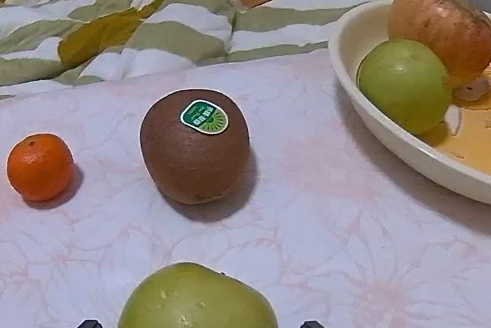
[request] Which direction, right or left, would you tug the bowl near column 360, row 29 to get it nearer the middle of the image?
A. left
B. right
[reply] A. left
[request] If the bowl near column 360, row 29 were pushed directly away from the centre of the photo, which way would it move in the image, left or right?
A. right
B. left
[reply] A. right
